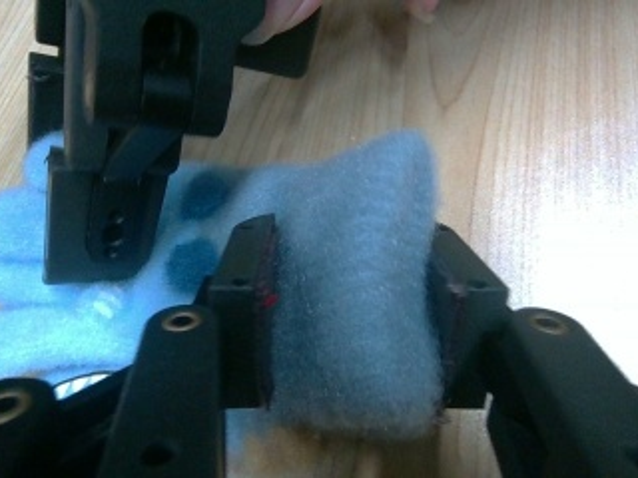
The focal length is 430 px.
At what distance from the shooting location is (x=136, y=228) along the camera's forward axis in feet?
0.294

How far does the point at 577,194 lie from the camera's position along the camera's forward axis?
4.52 inches

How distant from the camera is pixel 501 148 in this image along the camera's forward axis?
12.4 cm

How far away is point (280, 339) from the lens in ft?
0.273

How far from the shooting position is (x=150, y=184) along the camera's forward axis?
3.30 inches

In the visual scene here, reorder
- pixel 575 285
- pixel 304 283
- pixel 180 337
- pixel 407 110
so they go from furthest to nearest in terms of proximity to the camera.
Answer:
pixel 407 110, pixel 575 285, pixel 304 283, pixel 180 337

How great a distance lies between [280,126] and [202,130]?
8.5 cm

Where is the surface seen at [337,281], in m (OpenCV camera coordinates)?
(0.003, 0.008, 0.081)

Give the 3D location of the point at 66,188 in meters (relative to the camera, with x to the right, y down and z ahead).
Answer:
(-0.047, -0.009, 0.078)

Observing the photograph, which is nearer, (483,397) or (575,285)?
(483,397)

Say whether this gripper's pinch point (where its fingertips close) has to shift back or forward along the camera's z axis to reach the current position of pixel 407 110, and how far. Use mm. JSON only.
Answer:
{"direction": "forward", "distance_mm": 22}

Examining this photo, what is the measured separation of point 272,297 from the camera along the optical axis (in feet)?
0.268

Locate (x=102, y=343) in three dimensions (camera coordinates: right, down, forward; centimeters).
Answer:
(-4.9, 2.4, 9.6)

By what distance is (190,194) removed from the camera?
108 millimetres

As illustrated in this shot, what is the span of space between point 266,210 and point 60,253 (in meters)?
0.045

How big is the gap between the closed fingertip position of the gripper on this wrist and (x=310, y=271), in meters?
0.029

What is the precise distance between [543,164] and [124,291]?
0.372 ft

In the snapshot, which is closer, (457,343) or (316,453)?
(457,343)

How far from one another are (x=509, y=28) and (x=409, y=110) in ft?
0.145

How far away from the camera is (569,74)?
0.130 m

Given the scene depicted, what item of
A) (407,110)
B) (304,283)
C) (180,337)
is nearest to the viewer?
(180,337)

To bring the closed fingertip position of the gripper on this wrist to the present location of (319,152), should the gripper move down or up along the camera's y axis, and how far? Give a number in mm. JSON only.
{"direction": "up", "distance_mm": 35}

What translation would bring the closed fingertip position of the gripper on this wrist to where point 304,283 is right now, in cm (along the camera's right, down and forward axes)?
(-0.7, 0.1, -2.9)

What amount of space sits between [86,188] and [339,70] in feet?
0.320

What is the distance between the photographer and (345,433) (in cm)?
9.6

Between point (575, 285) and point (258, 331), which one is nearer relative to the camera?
point (258, 331)

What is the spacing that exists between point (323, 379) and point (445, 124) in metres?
0.088
